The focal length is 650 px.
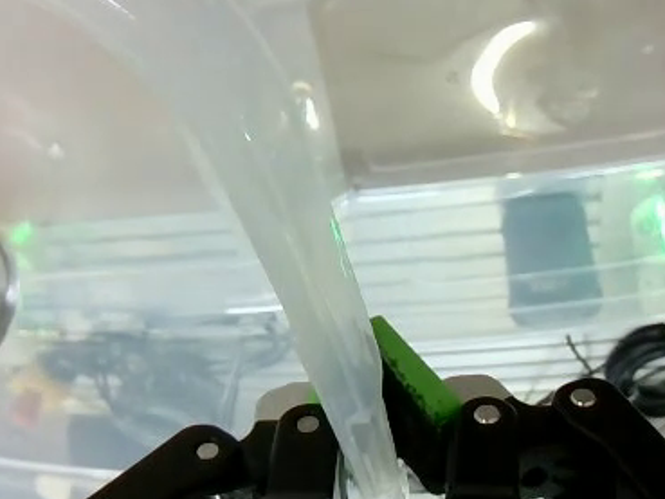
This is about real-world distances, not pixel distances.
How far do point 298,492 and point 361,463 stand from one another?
2.0 centimetres

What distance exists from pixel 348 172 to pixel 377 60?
0.080 m

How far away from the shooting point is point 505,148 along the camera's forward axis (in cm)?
37.2

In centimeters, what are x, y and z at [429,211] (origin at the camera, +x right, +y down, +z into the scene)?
(6.2, -2.4, 41.3)

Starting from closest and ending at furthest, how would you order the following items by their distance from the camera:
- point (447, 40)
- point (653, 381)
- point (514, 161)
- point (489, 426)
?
point (489, 426) → point (447, 40) → point (514, 161) → point (653, 381)

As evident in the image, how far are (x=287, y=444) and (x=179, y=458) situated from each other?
0.018 metres

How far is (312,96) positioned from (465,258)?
157 millimetres

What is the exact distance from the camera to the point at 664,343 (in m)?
0.664

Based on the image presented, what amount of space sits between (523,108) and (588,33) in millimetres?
58

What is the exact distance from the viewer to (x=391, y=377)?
123 millimetres

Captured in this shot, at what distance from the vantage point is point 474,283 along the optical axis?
0.455m

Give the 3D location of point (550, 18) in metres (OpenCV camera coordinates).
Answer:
(0.113, -0.118, 0.311)

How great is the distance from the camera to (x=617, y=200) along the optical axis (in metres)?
0.388

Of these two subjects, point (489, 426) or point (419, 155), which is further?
point (419, 155)

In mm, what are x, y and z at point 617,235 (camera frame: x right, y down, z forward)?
(188, -7, 408)

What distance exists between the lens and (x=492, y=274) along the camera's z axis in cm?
44.7

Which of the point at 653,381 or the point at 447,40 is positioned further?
the point at 653,381

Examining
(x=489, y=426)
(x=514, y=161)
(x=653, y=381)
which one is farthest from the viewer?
(x=653, y=381)

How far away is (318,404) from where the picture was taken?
11.4 cm

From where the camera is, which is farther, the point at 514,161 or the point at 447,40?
the point at 514,161

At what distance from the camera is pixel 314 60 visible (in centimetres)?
34.7

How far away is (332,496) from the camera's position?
0.314 feet

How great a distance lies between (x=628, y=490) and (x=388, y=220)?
0.337 metres
